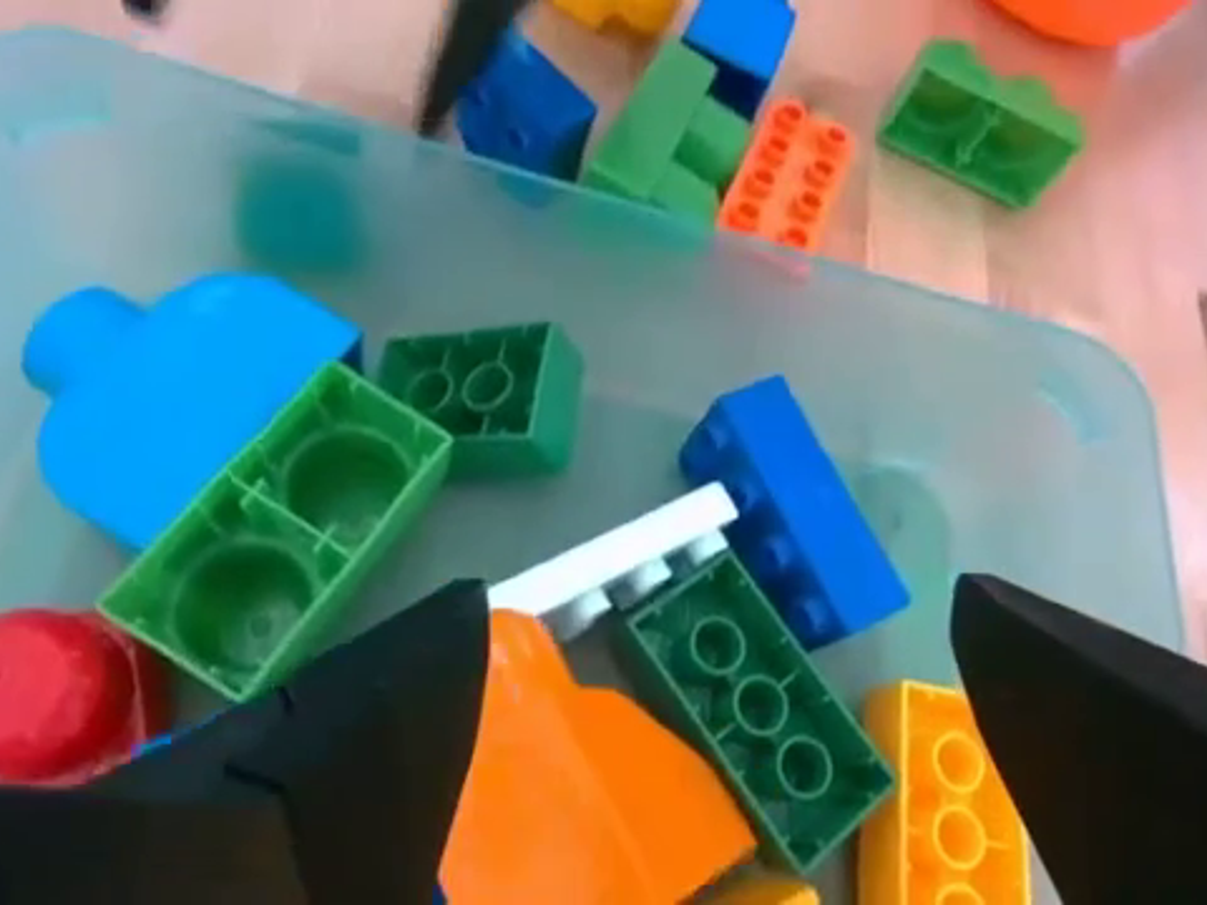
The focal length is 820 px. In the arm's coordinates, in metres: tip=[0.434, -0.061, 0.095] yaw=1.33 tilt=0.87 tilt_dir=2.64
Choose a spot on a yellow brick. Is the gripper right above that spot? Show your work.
Yellow brick: at (951, 793)
Spot straight below the gripper: (605, 693)
Error right in the image ≈ 0.085 m
Error up in the image ≈ -0.015 m
Image right, in the arm's axes = (cos(yaw), sin(yaw)) = (cos(1.33), sin(1.33)) = (0.238, 0.971)
Image up, in the arm's axes = (-sin(yaw), cos(yaw)) = (-0.971, 0.238)
Move = error right × image right + error up × image up = 0.085 × (0.238, 0.971) + (-0.015) × (-0.971, 0.238) = (0.035, 0.079) m
Goal = tip + move = (0.434, -0.061) + (0.035, 0.079) = (0.469, 0.018) m
Length of the move = √(0.035² + 0.079²) = 0.086 m
Lined up (within 0.02 m)? 0.086 ≥ 0.02, so no
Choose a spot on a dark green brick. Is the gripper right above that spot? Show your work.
Dark green brick: at (748, 710)
Spot straight below the gripper: (605, 693)
Error right in the image ≈ 0.038 m
Error up in the image ≈ 0.002 m
Image right, in the arm's axes = (cos(yaw), sin(yaw)) = (cos(1.33), sin(1.33)) = (0.238, 0.971)
Image up, in the arm's axes = (-sin(yaw), cos(yaw)) = (-0.971, 0.238)
Move = error right × image right + error up × image up = 0.038 × (0.238, 0.971) + 0.002 × (-0.971, 0.238) = (0.007, 0.037) m
Goal = tip + move = (0.434, -0.061) + (0.007, 0.037) = (0.441, -0.024) m
Length of the move = √(0.007² + 0.037²) = 0.038 m
Lined up (within 0.02 m)? 0.038 ≥ 0.02, so no
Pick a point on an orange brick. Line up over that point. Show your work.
Orange brick: at (572, 793)
Spot straight below the gripper: (605, 693)
Error right in the image ≈ -0.007 m
Error up in the image ≈ -0.019 m
Image right, in the arm's axes = (cos(yaw), sin(yaw)) = (cos(1.33), sin(1.33)) = (0.238, 0.971)
Image up, in the arm's axes = (-sin(yaw), cos(yaw)) = (-0.971, 0.238)
Move = error right × image right + error up × image up = -0.007 × (0.238, 0.971) + (-0.019) × (-0.971, 0.238) = (0.017, -0.011) m
Goal = tip + move = (0.434, -0.061) + (0.017, -0.011) = (0.451, -0.072) m
Length of the move = √(0.017² + (-0.011)²) = 0.02025 m
Lined up to begin with (within 0.02 m)? 0.02025 ≥ 0.02, so no
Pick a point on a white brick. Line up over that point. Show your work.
White brick: at (614, 559)
Spot straight below the gripper: (605, 693)
Error right in the image ≈ 0.002 m
Error up in the image ≈ 0.029 m
Image right, in the arm's axes = (cos(yaw), sin(yaw)) = (cos(1.33), sin(1.33)) = (0.238, 0.971)
Image up, in the arm's axes = (-sin(yaw), cos(yaw)) = (-0.971, 0.238)
Move = error right × image right + error up × image up = 0.002 × (0.238, 0.971) + 0.029 × (-0.971, 0.238) = (-0.028, 0.009) m
Goal = tip + move = (0.434, -0.061) + (-0.028, 0.009) = (0.406, -0.052) m
Length of the move = √((-0.028)² + 0.009²) = 0.029 m
Lined up to begin with (within 0.02 m)? 0.029 ≥ 0.02, so no
